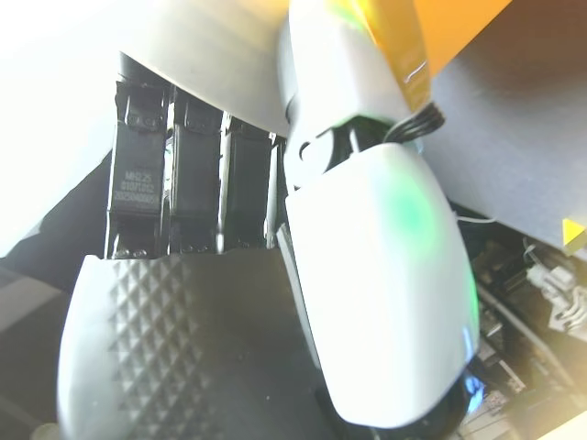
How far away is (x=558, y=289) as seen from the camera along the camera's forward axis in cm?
100.7
